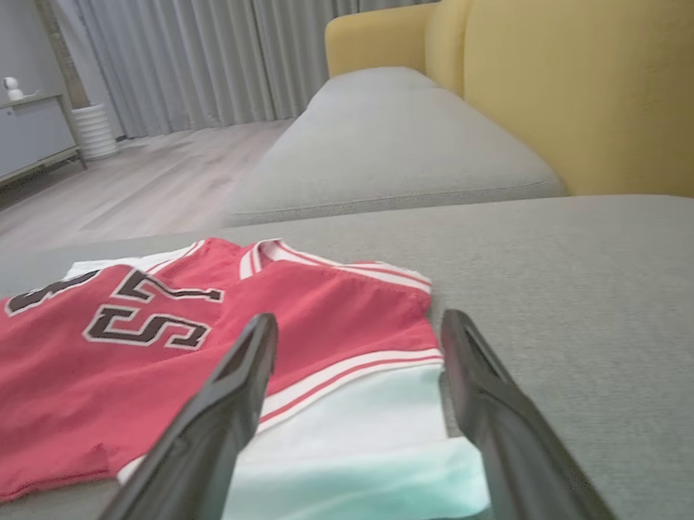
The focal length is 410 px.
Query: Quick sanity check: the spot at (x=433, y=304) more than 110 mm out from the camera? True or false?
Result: true
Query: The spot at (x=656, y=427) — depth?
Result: Close to 175 mm.
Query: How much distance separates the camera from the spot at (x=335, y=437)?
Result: About 186 mm from the camera.
